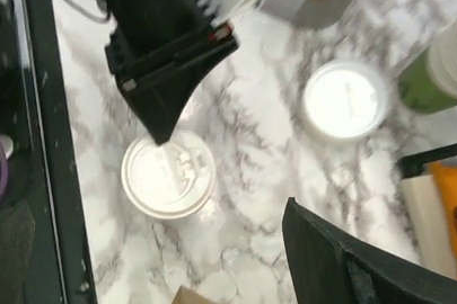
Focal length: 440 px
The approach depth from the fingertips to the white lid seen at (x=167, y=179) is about 16.3 centimeters.
